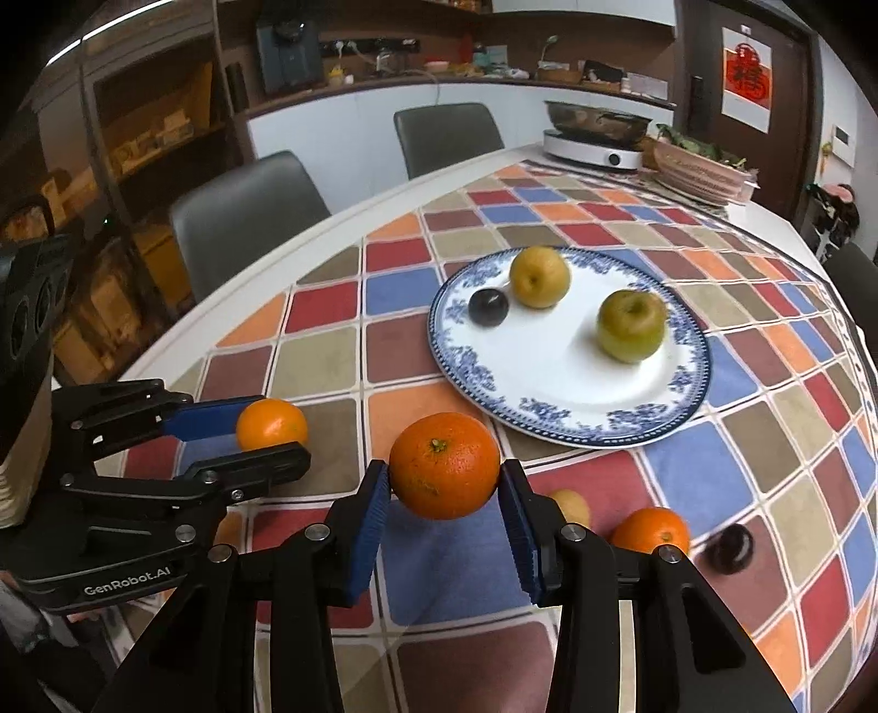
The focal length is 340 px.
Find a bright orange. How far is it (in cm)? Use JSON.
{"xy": [446, 456], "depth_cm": 10.9}
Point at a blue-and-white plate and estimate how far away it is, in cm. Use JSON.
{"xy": [538, 372], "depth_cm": 21.3}
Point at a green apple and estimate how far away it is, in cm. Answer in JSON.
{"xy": [632, 318], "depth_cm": 19.0}
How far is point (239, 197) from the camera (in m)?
0.60
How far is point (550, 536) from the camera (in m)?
0.08
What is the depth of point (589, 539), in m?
0.07
